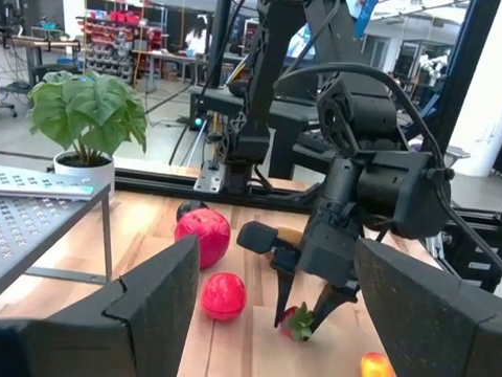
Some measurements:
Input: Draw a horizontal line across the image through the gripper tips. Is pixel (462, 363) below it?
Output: yes
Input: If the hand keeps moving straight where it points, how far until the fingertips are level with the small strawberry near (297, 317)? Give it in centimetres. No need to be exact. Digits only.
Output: 21
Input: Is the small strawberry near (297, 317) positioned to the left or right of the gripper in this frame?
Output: right
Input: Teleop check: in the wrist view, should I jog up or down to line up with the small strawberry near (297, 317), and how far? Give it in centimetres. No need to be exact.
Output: down 21
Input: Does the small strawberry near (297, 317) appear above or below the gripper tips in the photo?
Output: below
